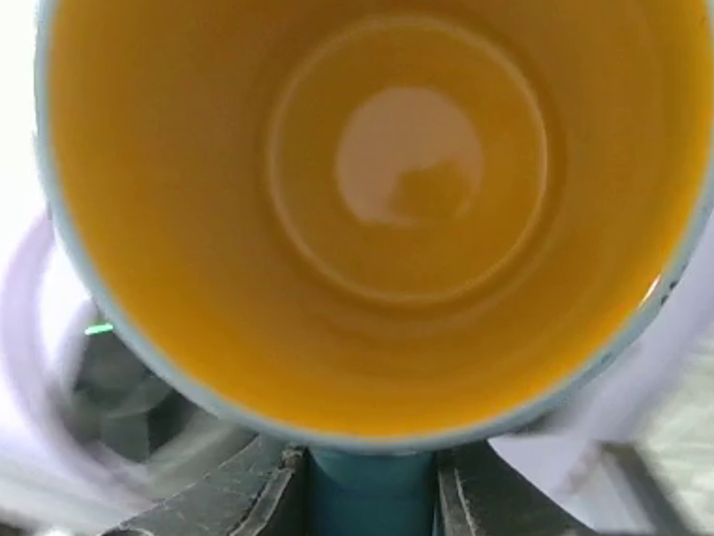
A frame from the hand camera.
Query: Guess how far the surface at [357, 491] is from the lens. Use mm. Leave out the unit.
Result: 109
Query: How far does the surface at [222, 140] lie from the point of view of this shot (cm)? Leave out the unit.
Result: 12.5
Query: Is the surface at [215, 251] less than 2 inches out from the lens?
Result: No.
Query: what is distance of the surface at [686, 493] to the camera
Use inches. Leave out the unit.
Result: 25.8
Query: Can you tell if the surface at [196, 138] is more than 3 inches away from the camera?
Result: Yes.
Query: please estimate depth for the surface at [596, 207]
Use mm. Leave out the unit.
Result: 113
